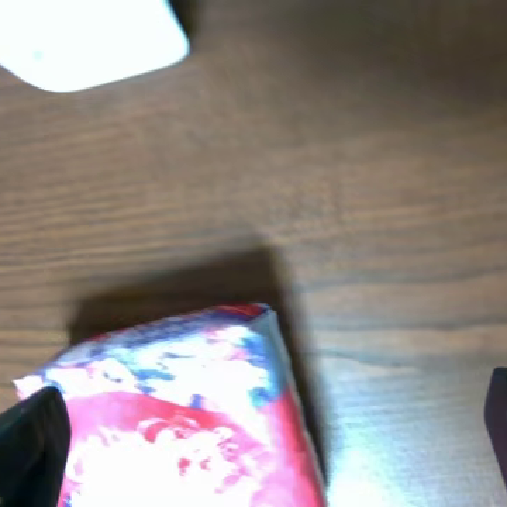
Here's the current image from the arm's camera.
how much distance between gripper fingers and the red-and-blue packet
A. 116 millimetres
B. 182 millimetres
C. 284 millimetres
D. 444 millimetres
A
